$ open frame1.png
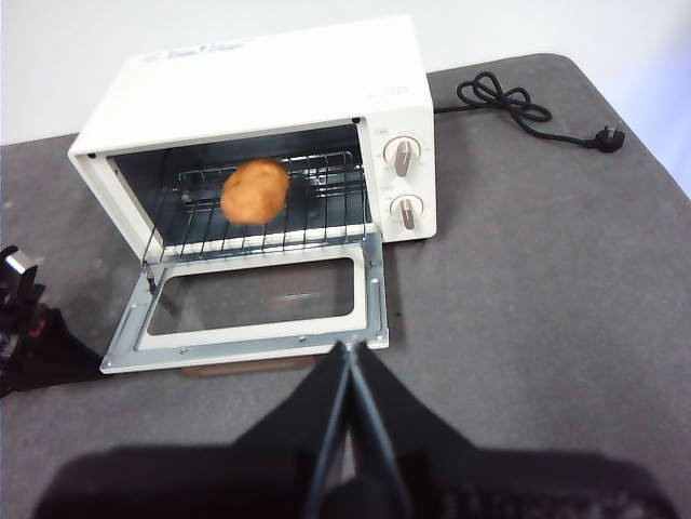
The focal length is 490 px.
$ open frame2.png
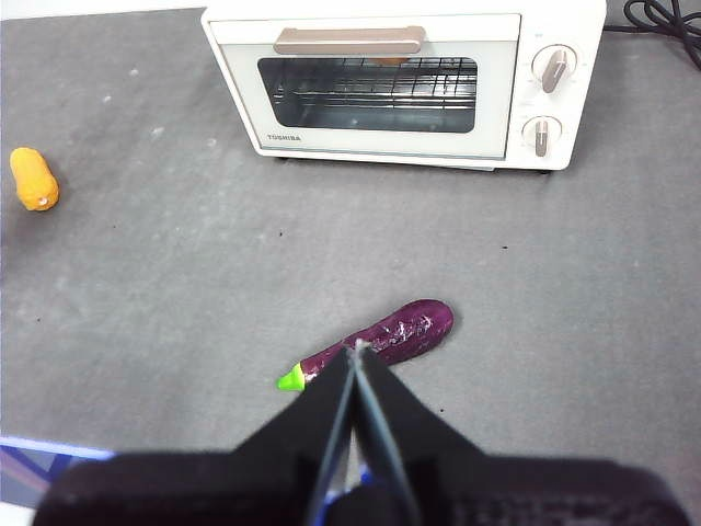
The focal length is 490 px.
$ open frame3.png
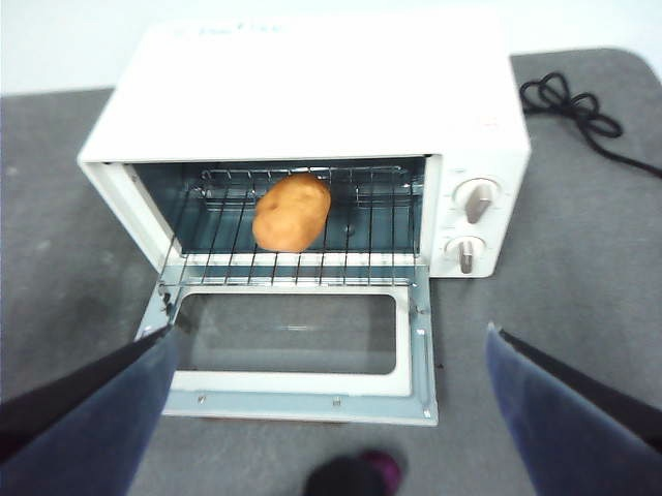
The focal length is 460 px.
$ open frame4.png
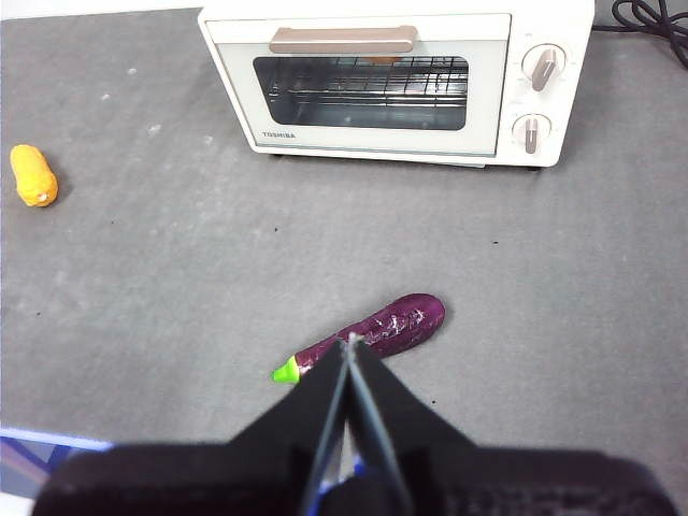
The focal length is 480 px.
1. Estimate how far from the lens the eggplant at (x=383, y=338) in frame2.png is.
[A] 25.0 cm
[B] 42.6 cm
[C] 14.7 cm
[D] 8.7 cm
[B] 42.6 cm
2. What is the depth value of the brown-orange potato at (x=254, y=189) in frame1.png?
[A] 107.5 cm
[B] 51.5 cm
[B] 51.5 cm
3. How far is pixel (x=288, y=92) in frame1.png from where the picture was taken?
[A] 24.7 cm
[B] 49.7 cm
[B] 49.7 cm
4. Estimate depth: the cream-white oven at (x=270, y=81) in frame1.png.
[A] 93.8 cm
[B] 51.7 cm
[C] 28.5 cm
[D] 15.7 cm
[B] 51.7 cm
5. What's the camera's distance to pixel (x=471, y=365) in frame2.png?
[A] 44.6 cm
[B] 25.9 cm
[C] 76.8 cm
[A] 44.6 cm
